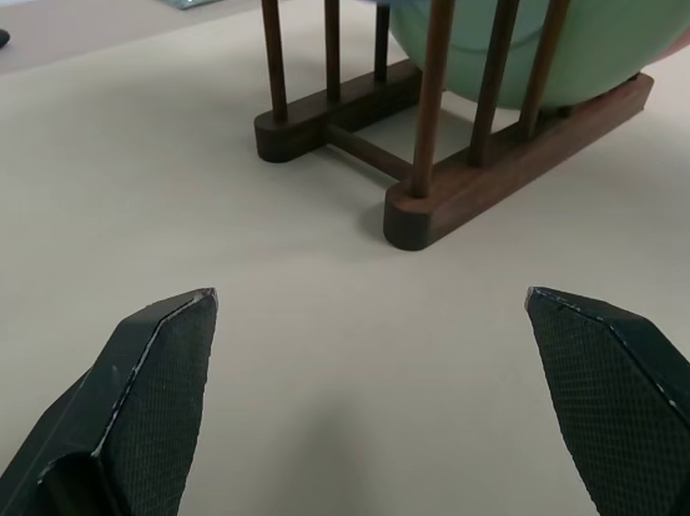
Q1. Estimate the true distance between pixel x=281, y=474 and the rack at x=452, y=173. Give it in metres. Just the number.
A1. 0.15

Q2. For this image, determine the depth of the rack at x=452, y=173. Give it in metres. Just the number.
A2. 0.22

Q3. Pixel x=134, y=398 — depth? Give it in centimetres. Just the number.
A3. 6

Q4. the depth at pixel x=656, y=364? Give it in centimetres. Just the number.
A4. 7

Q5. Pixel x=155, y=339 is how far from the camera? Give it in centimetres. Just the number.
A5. 7

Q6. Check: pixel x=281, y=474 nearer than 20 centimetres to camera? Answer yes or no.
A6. yes

